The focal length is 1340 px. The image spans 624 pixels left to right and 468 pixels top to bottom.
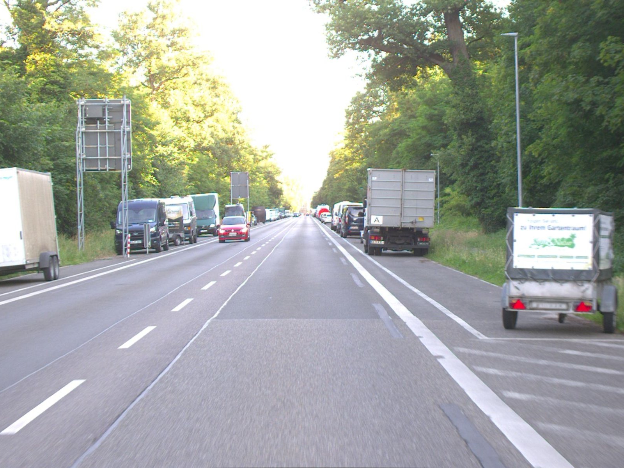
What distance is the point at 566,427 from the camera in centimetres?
994

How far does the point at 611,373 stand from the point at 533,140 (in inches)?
1578

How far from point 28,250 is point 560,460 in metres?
24.9

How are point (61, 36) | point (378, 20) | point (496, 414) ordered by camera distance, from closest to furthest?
point (496, 414) < point (378, 20) < point (61, 36)

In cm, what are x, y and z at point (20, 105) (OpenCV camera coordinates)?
(-1248, -545, 5717)

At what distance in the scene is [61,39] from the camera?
78.7 meters

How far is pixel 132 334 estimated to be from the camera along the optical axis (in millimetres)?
17438

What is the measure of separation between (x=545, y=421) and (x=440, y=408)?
39.6 inches

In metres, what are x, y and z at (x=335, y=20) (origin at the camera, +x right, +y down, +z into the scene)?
(1.26, -11.08, 69.75)

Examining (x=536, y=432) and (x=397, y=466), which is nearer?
(x=397, y=466)

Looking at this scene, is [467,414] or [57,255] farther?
[57,255]

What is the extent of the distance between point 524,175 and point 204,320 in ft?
130

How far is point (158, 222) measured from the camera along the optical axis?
56774mm

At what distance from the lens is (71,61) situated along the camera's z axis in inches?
3096

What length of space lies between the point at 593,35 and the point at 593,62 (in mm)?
1060

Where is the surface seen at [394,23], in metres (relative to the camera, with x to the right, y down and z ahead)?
(4.14, -10.48, 67.06)

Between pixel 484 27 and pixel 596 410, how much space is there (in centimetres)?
6348

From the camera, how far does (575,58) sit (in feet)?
122

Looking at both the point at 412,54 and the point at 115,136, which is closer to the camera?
the point at 115,136

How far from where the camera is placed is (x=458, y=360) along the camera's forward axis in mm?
14450

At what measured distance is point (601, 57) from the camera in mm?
35253

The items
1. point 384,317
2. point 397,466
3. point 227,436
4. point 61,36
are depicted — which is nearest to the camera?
point 397,466

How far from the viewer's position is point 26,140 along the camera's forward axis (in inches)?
2245
